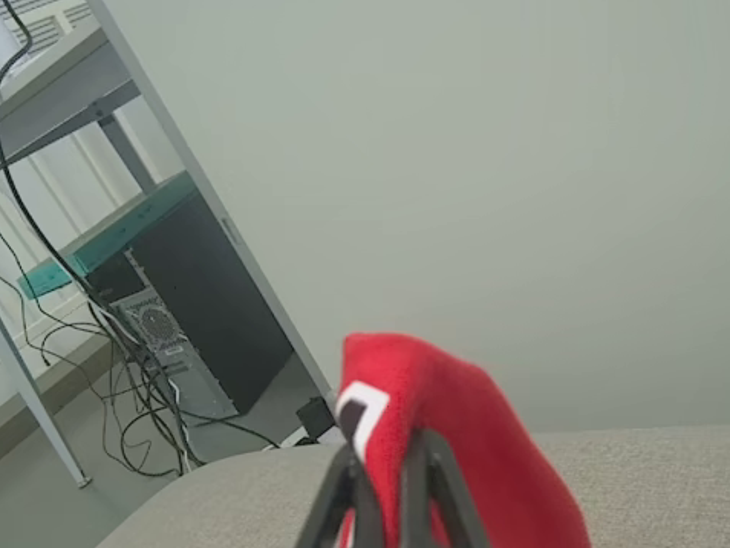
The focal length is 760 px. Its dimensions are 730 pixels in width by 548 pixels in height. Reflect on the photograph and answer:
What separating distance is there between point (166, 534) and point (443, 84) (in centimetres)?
43.6

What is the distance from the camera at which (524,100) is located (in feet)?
2.087

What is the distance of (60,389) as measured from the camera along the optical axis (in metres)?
2.067

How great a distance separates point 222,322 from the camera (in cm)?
155.9

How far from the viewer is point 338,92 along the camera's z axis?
2.338 ft

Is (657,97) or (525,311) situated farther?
(525,311)

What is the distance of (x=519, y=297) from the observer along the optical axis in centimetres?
73.4

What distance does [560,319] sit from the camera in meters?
0.724

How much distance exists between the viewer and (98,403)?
2038 mm

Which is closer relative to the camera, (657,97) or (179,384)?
(657,97)

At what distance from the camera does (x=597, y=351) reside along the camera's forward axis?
2.370ft

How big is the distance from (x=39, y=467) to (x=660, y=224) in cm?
169.7

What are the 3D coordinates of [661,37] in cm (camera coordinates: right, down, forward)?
(21.2, -16.7, 56.4)

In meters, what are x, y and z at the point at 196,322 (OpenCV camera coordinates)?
(-0.331, 0.096, 1.482)

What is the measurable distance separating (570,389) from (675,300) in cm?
15.3

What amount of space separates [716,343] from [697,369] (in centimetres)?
3.4

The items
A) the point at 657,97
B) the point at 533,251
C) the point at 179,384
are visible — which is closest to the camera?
the point at 657,97

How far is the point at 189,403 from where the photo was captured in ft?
4.920

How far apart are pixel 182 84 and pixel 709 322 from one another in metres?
0.555

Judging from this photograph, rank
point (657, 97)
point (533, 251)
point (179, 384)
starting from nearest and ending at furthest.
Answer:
point (657, 97), point (533, 251), point (179, 384)

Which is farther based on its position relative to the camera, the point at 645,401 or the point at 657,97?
the point at 645,401

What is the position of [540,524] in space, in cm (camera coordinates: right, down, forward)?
(3.1, 4.5, 12.9)

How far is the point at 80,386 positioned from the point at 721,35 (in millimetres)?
1943
